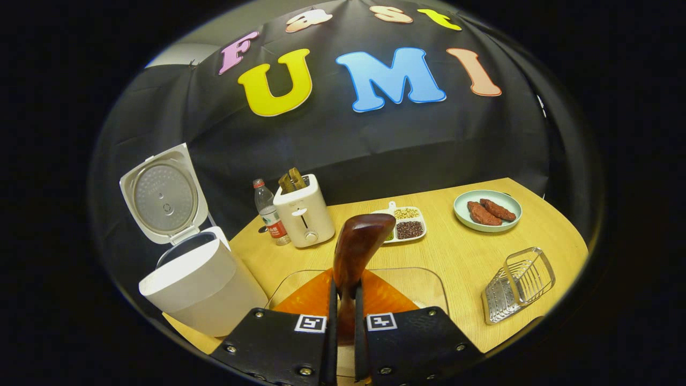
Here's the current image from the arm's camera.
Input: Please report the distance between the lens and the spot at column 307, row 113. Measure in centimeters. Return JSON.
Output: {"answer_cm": 57.3}
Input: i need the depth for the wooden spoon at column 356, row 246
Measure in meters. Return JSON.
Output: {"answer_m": 0.086}
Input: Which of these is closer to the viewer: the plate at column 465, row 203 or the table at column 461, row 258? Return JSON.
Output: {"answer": "table"}
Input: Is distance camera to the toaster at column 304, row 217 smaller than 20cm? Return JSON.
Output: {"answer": false}
